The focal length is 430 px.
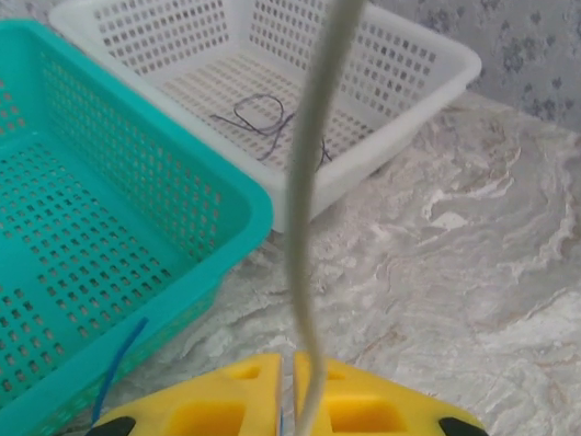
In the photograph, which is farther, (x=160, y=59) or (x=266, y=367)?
(x=160, y=59)

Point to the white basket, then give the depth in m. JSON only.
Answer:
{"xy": [407, 34], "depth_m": 0.428}

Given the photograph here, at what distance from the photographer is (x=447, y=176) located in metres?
0.44

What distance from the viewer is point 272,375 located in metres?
0.08

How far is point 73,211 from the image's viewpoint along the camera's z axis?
0.37m

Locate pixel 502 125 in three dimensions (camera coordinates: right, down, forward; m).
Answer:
(0.247, -0.108, 0.503)

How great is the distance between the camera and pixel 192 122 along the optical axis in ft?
0.98

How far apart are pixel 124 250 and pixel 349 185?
195 millimetres

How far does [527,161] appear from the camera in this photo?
462mm

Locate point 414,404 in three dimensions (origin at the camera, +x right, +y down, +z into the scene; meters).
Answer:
(0.019, 0.029, 0.068)

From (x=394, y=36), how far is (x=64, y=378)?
1.363ft

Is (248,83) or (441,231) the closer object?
(441,231)

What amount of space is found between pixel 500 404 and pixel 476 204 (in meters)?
0.19

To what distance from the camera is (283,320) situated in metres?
0.32

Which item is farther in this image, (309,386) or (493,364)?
(493,364)

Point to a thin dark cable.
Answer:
(262, 119)

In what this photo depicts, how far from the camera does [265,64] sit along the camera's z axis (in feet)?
1.80

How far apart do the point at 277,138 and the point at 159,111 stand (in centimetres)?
16.5

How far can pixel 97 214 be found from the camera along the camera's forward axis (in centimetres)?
37.1
